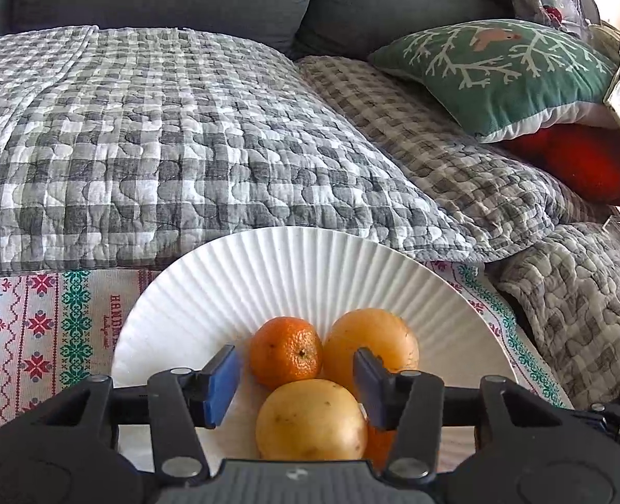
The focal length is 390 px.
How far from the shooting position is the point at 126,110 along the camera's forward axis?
270mm

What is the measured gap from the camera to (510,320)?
0.284 m

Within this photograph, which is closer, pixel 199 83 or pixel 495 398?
pixel 495 398

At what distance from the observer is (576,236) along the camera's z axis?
13.02 inches

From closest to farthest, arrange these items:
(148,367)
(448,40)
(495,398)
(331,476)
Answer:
(331,476) < (495,398) < (148,367) < (448,40)

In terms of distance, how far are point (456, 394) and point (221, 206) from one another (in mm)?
191

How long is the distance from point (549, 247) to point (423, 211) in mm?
135

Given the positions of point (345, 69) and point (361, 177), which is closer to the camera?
point (361, 177)

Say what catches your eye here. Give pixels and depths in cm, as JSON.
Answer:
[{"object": "yellow fruit", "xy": [311, 423], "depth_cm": 14.9}]

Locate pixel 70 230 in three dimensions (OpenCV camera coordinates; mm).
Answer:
(-147, -15, 204)

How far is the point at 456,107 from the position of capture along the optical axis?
412 millimetres

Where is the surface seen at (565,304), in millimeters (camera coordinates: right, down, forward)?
(225, 43, 282)

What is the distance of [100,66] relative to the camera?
1.189 feet

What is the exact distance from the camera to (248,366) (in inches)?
7.53

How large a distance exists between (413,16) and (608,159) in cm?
48.0

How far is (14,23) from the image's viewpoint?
451 millimetres

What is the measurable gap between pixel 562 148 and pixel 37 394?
1.987 ft

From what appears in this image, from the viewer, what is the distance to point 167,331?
17.3cm
